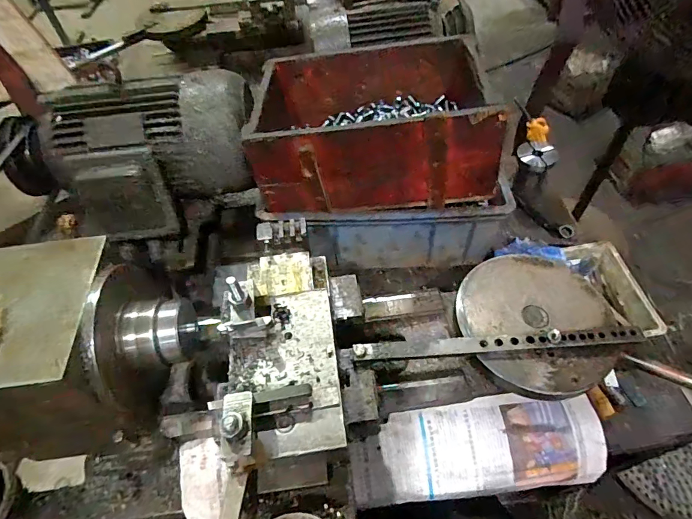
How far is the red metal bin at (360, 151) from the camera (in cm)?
67.2
